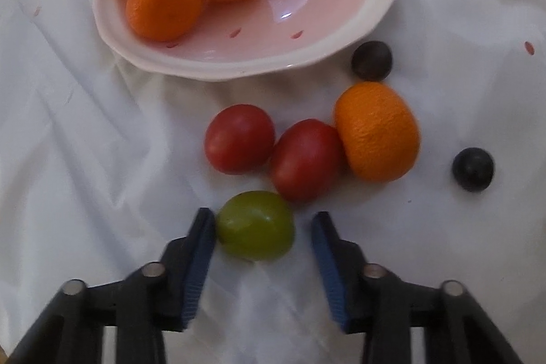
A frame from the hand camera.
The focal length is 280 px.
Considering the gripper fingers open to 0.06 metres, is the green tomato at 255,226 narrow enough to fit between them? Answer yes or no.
Yes.
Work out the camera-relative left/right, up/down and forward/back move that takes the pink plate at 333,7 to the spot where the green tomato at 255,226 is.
0.046 metres left, 0.115 metres down, 0.044 metres back.
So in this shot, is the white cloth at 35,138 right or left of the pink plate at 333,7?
Left.
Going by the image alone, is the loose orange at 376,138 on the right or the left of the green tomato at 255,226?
Right.
